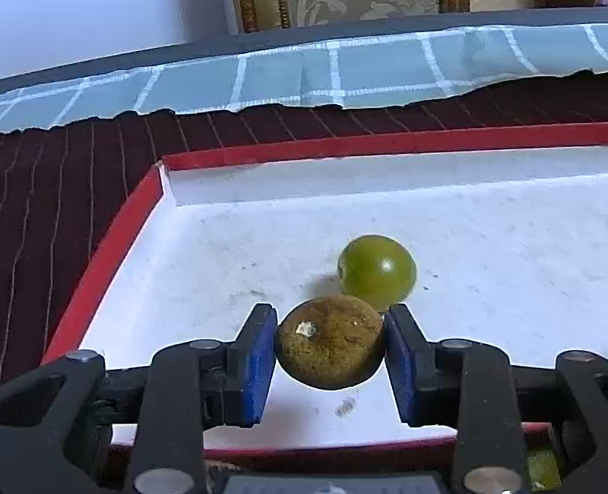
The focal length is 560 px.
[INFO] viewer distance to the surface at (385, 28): 56 centimetres.
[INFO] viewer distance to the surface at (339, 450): 16 centimetres.
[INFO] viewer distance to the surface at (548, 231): 27 centimetres.
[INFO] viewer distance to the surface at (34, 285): 29 centimetres.
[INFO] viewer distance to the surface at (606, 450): 6 centimetres.
